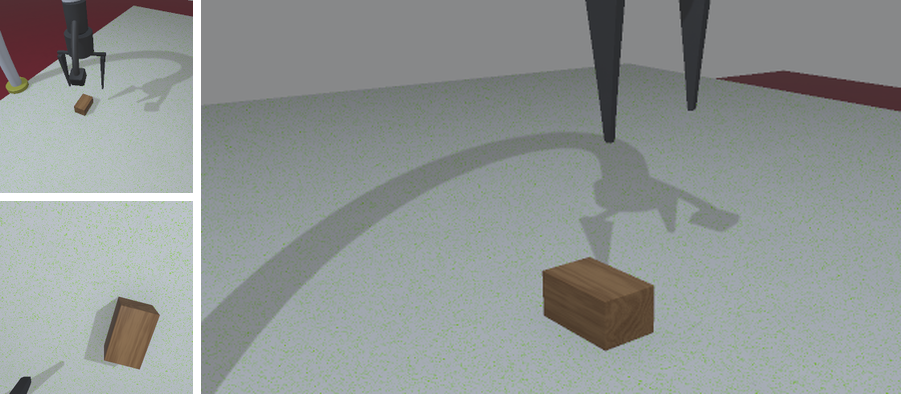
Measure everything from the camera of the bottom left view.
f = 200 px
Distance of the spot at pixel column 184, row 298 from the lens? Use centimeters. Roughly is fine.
approx. 24 cm
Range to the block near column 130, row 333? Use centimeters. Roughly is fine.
approx. 22 cm
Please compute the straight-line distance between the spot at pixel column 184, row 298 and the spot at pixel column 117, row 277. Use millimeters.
approx. 87 mm
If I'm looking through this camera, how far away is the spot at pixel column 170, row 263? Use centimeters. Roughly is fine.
approx. 23 cm
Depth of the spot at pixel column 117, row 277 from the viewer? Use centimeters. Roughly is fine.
approx. 24 cm
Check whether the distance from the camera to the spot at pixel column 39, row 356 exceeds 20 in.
no
